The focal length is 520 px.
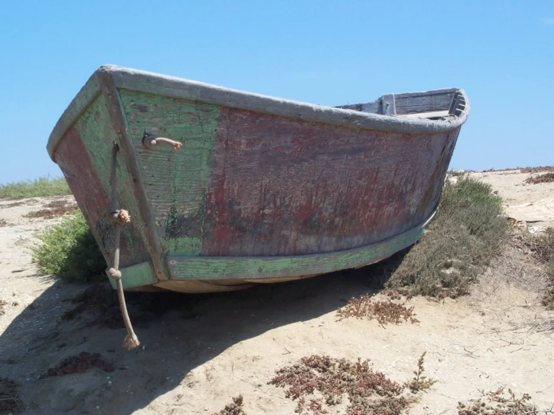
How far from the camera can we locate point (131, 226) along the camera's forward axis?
377 centimetres

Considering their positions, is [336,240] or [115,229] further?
[336,240]

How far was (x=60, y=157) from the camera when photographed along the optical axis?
4372 mm

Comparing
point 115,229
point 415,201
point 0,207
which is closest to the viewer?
point 115,229

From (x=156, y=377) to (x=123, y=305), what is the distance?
0.71 metres

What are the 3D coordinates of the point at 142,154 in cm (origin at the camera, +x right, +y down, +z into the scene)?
(-85, -34, 329)

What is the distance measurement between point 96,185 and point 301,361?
2.01 meters

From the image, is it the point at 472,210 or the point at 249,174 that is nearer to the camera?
the point at 249,174

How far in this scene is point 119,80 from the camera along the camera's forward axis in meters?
3.11

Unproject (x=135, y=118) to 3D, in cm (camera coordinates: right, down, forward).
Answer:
(-87, -55, 322)

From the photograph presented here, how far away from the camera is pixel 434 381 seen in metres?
3.58

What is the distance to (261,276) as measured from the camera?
3950 millimetres

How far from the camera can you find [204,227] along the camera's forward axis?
363 centimetres

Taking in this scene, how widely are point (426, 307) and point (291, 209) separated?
1788mm

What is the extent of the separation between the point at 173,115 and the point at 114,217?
76 centimetres

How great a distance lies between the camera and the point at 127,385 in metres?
3.70

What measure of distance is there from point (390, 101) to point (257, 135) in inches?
219

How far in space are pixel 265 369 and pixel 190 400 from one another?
0.58 meters

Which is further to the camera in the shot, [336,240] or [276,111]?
[336,240]

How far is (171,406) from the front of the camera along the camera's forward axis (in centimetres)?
345

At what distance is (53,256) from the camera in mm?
6117

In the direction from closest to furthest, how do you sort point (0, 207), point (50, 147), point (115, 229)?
point (115, 229)
point (50, 147)
point (0, 207)

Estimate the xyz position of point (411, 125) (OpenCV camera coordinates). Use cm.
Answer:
(119, -73, 466)
